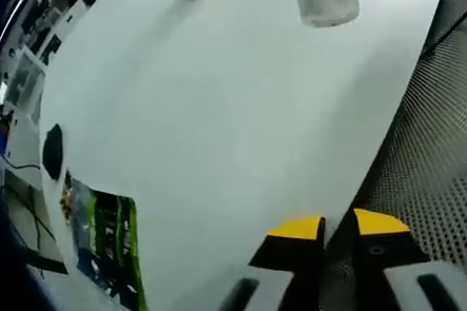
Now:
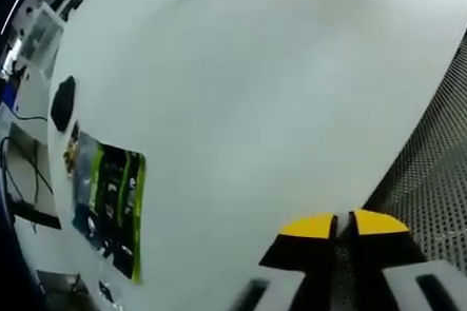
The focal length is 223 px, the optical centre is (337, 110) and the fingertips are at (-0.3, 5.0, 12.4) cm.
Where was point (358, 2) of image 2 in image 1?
[318, 19]
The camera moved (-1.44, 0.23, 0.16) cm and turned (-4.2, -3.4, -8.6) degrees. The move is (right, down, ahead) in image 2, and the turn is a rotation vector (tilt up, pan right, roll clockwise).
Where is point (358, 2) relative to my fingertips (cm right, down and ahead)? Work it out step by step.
Same point in image 1: (318, 19)
Lens distortion: too large to triangulate
Depth ≈ 20.2 cm
Right of the camera ≈ 2.1 cm
Down from the camera ≈ -10.7 cm
Offset = (right, down, depth) − fingertips = (2.1, -10.7, 20.2) − (-0.3, 5.0, 12.4) = (2.4, -15.7, 7.8) cm
Would the fingertips close on that exact spot? no
